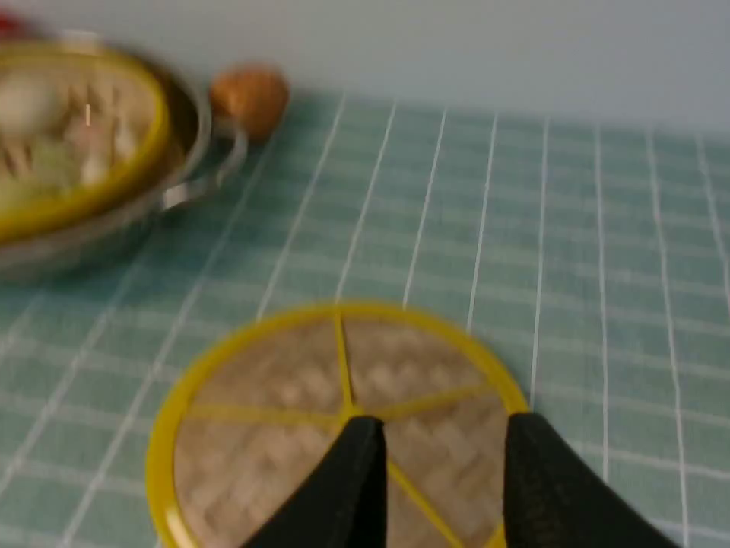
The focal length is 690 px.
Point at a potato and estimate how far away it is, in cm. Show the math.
Position in the image: (247, 92)
Endpoints: (225, 72), (281, 118)
Apparent size = √((281 - 225)² + (118 - 72)²) = 72 px
Actual size ≈ 5.2 cm
Depth = focal length × actual size / apparent size = 690 × 5.2 / 72 = 49.8 cm
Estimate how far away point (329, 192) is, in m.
0.518
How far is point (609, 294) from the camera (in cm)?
47.0
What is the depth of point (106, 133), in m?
0.483
